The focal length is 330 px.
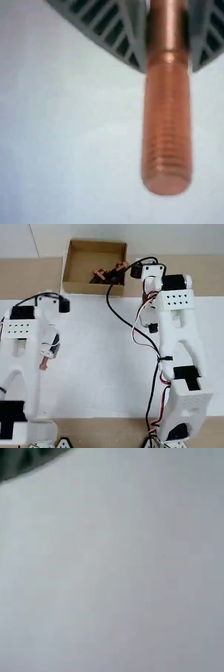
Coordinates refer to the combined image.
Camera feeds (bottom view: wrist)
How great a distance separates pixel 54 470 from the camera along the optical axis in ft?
0.64

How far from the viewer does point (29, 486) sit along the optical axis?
0.645 feet

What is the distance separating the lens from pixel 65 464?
0.638 feet

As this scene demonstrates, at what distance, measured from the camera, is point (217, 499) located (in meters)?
0.21

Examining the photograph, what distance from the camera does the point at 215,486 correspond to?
0.20 meters
